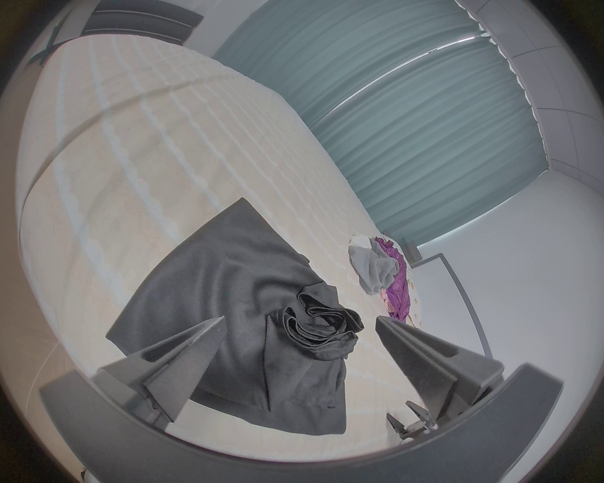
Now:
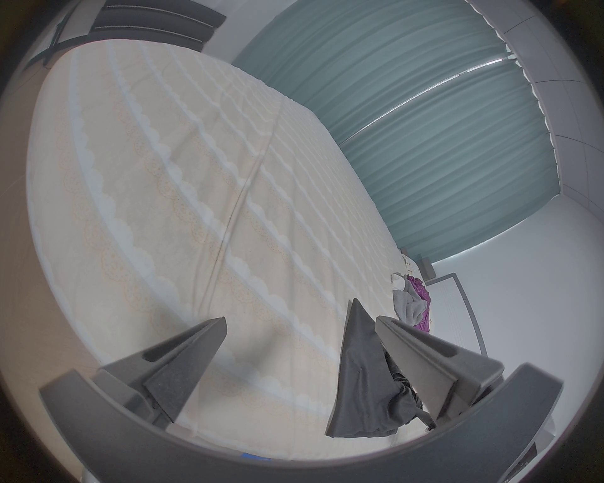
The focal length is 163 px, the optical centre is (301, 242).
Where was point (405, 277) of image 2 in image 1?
[372, 238]
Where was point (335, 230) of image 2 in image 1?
[250, 152]
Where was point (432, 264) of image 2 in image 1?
[418, 247]
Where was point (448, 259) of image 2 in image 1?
[434, 240]
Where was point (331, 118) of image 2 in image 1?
[303, 102]
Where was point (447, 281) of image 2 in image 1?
[434, 262]
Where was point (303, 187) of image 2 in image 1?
[216, 114]
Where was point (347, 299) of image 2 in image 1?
[237, 201]
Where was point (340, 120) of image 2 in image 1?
[312, 102]
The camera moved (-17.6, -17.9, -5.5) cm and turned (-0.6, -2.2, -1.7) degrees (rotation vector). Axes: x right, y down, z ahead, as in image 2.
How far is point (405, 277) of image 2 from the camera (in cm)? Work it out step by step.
Match in image 1: (372, 238)
Lens distortion: too large to triangulate
Depth: about 69.5 cm
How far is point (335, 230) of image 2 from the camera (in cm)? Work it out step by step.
Match in image 1: (250, 152)
Lens distortion: too large to triangulate
Depth: about 38.3 cm
